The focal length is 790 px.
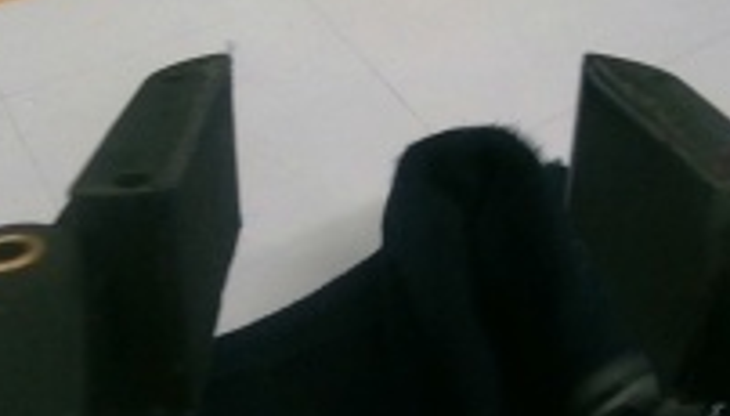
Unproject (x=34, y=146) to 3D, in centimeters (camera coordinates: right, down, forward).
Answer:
(-10.7, -2.0, 25.3)

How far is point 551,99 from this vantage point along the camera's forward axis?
28.9 cm

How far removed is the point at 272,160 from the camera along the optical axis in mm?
259

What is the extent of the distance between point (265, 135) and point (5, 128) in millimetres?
85

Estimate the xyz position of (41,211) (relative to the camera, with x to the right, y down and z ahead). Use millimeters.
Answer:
(-98, 1, 239)

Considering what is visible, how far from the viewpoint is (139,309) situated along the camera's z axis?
8.1 centimetres

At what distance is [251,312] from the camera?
223 mm

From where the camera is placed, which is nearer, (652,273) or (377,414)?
(652,273)

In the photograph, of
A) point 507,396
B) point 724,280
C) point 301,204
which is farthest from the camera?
point 301,204

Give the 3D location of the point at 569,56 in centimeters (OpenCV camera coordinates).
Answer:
(8.0, -6.0, 30.6)

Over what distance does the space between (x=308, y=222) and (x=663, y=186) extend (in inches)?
6.55

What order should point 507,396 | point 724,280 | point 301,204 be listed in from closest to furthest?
point 724,280 → point 507,396 → point 301,204

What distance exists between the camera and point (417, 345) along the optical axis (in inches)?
8.01

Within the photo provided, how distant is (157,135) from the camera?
0.285 ft

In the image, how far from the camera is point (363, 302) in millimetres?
216

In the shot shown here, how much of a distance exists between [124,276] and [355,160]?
7.33 inches

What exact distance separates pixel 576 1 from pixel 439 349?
7.59 inches

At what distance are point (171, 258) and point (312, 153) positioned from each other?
186 mm

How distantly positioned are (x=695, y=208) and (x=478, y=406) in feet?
0.39

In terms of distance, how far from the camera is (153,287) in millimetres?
80

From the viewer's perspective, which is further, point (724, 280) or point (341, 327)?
point (341, 327)

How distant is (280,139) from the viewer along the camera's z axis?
265 mm

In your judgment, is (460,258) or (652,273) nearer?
(652,273)
